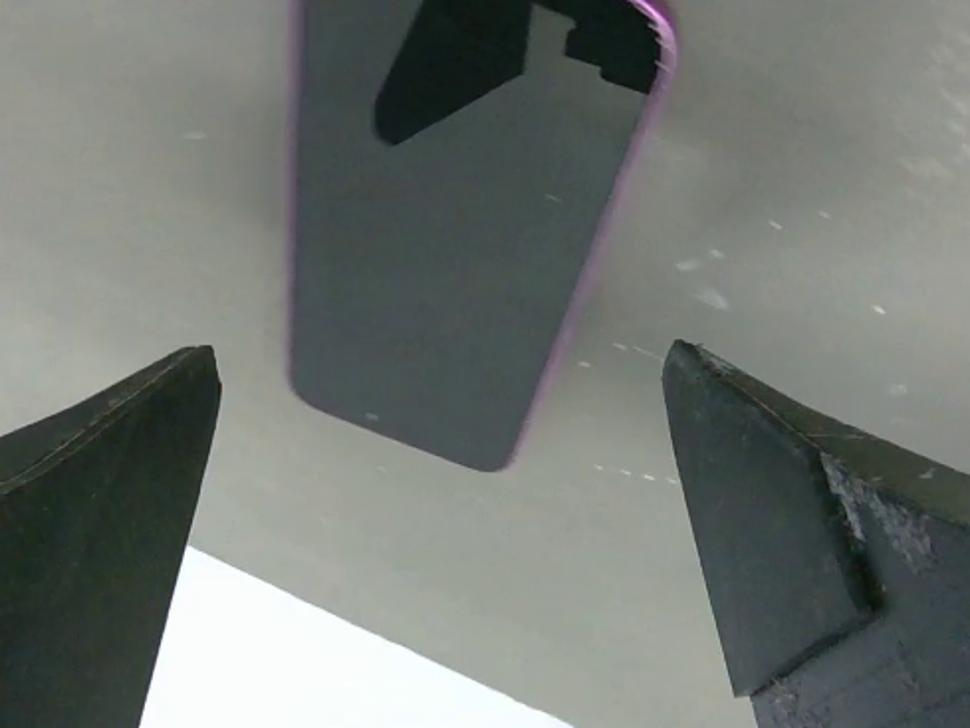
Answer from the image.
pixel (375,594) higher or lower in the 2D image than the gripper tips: lower
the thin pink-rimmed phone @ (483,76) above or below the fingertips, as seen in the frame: above
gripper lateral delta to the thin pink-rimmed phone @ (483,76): 8 millimetres right
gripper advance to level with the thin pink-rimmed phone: 38 millimetres
